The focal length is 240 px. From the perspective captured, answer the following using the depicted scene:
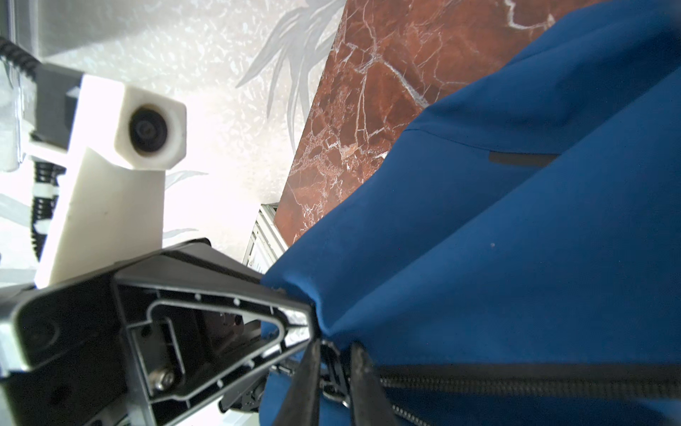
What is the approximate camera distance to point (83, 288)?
3.46 inches

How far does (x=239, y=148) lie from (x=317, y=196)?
7.65 inches

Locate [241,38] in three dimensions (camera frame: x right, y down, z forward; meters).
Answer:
(-0.144, -0.265, 0.383)

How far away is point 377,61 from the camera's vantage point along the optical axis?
1.060 ft

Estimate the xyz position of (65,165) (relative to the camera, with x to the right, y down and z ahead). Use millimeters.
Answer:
(-108, -19, 97)

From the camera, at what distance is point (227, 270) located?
4.37 inches

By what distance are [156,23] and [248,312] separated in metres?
0.415

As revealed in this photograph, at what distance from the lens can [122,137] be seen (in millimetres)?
97

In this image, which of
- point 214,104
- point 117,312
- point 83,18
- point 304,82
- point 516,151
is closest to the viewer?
point 117,312

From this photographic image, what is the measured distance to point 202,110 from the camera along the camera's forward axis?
0.407 metres

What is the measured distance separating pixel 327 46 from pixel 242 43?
0.159 m

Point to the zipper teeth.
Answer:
[516, 383]

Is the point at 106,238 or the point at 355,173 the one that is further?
the point at 355,173

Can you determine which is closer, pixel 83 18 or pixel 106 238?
pixel 106 238

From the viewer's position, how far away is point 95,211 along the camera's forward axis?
10.0 cm

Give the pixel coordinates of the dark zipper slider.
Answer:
(333,372)

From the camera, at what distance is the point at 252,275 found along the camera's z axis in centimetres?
11.0

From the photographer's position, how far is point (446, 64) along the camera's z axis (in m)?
0.253

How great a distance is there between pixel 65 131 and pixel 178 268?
66 mm
